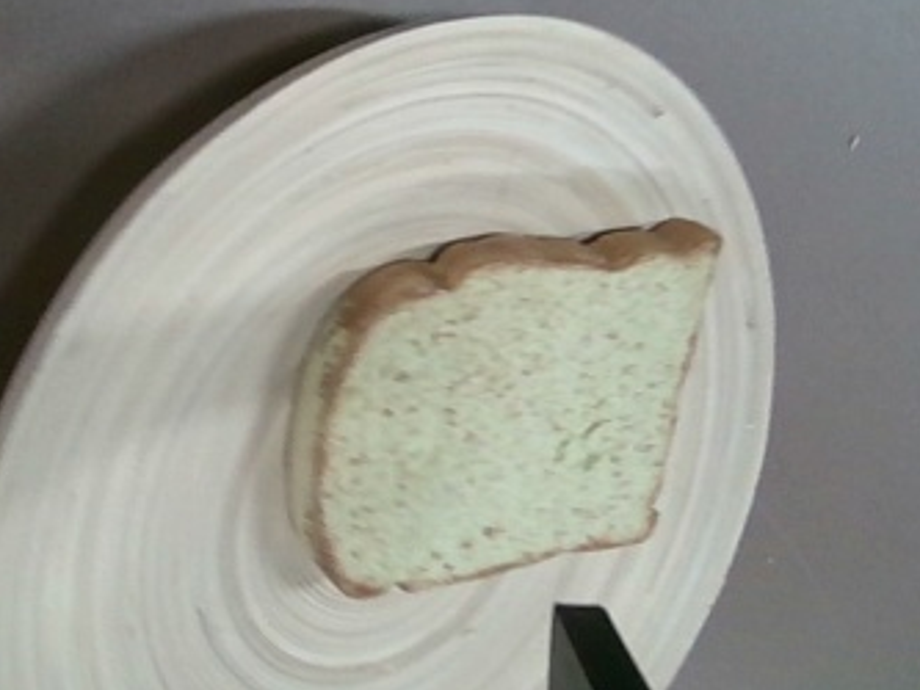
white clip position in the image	Not visible
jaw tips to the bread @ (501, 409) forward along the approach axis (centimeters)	17.4
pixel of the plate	(139, 641)
